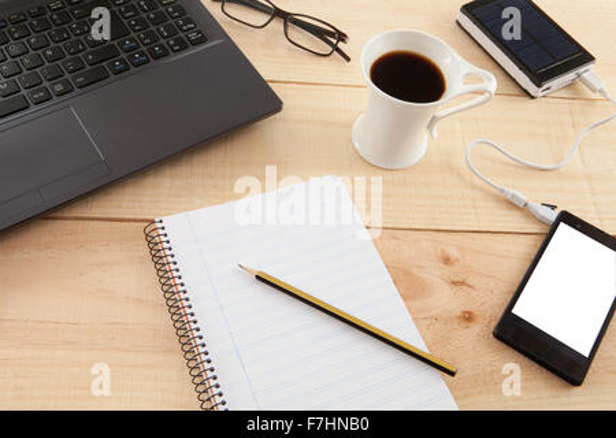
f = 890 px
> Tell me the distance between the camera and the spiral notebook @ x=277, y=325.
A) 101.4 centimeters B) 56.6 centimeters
B)
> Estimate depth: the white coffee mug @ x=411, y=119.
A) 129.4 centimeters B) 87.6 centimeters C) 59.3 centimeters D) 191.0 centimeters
C)
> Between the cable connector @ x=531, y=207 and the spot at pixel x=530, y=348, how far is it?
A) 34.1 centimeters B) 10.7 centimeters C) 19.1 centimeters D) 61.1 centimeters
B)
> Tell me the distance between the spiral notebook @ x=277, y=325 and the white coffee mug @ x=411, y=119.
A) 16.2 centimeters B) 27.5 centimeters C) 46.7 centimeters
A)
